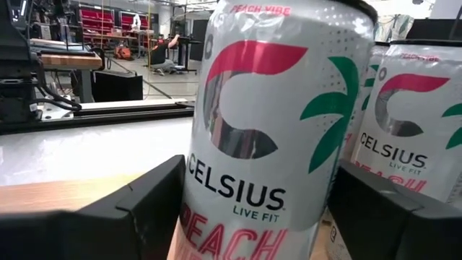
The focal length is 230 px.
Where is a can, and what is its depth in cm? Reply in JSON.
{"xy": [287, 47], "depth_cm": 6.4}
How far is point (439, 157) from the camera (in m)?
0.12
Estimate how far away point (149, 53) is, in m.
4.59
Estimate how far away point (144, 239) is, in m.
0.07
